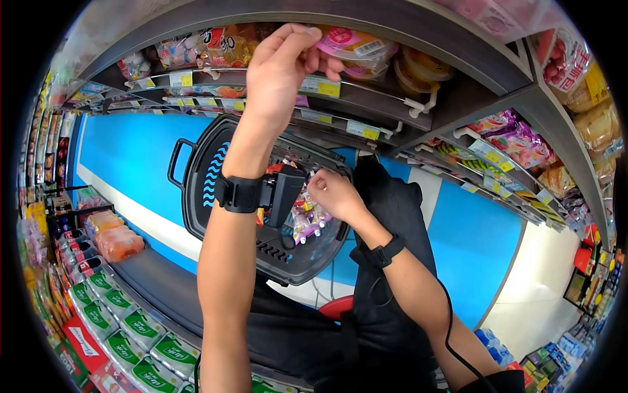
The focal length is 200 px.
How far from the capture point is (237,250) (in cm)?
19.9

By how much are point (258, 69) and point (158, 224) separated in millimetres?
1150

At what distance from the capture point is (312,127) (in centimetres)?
70.5

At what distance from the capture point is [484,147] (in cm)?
27.9

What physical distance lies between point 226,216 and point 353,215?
19.2 cm

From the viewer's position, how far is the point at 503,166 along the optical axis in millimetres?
294

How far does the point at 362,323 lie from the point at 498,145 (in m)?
0.46

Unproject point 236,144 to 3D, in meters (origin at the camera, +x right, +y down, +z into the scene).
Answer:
(-0.081, -0.054, 0.167)

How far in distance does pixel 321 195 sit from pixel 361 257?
0.430 ft

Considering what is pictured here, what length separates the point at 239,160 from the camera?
17.0cm

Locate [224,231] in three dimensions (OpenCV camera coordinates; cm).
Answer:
(-10.4, 2.9, 19.0)

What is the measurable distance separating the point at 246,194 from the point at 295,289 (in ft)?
2.72

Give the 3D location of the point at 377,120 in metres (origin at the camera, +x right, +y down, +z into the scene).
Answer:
(0.130, -0.200, 0.447)

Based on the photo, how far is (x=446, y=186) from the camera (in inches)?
30.48

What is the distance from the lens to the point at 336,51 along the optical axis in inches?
5.78

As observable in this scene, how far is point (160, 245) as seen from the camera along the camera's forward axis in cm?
86.9

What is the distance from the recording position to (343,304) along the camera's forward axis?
0.48 metres
